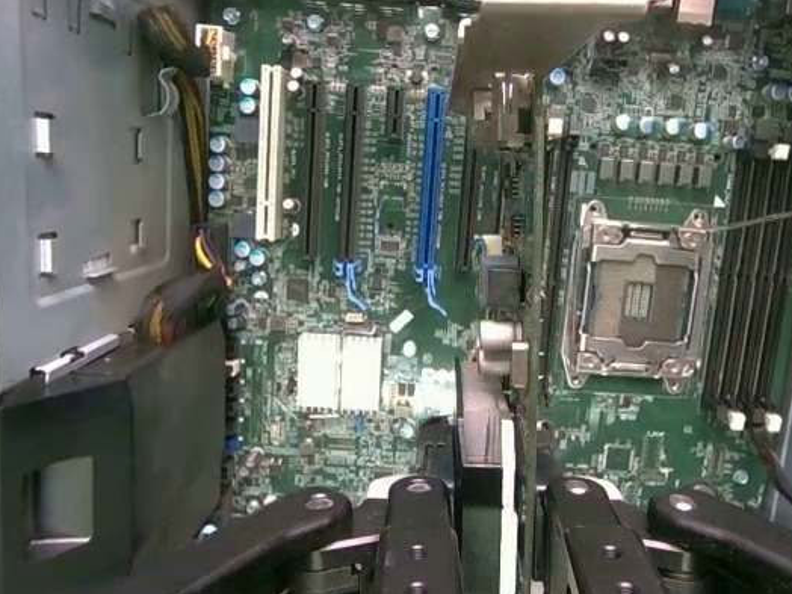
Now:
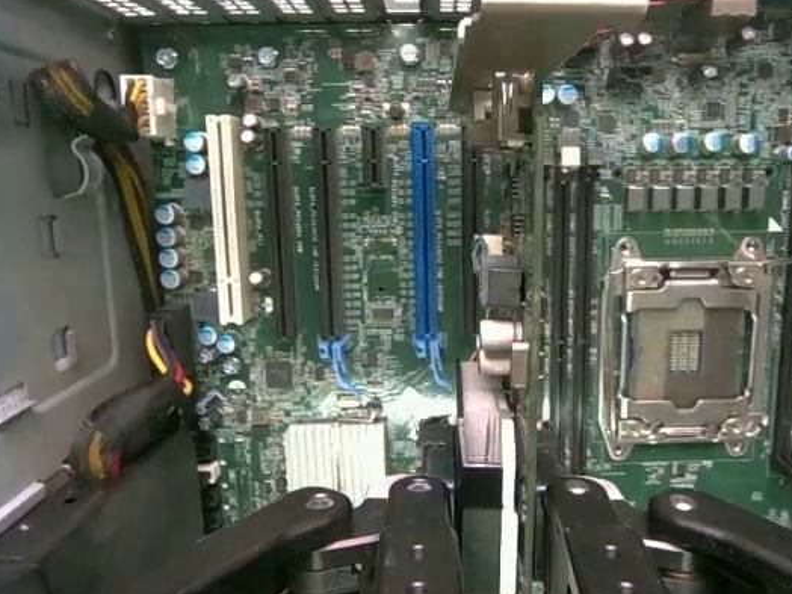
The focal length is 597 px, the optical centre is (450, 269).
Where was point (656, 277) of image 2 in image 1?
[618, 234]
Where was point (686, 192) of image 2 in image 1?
[648, 167]
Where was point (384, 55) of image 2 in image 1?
[411, 30]
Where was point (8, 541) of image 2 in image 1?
[98, 364]
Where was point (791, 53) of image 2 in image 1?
[742, 61]
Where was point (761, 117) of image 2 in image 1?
[714, 111]
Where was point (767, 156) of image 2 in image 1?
[716, 143]
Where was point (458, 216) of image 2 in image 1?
[460, 170]
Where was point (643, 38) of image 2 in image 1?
[622, 36]
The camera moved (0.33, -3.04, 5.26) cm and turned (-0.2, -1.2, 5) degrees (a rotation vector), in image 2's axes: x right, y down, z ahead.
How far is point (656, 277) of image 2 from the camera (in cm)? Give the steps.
In image 1: (618, 234)
Lens distortion: small
Without the rotation = (618, 234) rotated by (0.2, 1.2, -5) degrees = (628, 217)
Disparity in y = 217 - 277 = -60 px
Pixels from centre = 217 - 269 = -52 px
Depth = (focal length × move down - pixels from centre × move ahead) / disparity = (597 × (-3.04) - (-52) × 5.26) / (-60) = (-1814.88 - (-273.52)) / (-60) = -1541.36 / (-60) = 25.7 cm
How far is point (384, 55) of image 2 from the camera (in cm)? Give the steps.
In image 1: (411, 30)
Lens distortion: small
Without the rotation = (411, 30) rotated by (0.2, 1.2, -5) degrees = (403, 32)
Disparity in y = 32 - 55 = -23 px
Pixels from centre = 32 - 269 = -237 px
Depth = (focal length × move down - pixels from centre × move ahead) / disparity = (597 × (-3.04) - (-237) × 5.26) / (-23) = (-1814.88 - (-1246.62)) / (-23) = -568.26 / (-23) = 24.7 cm
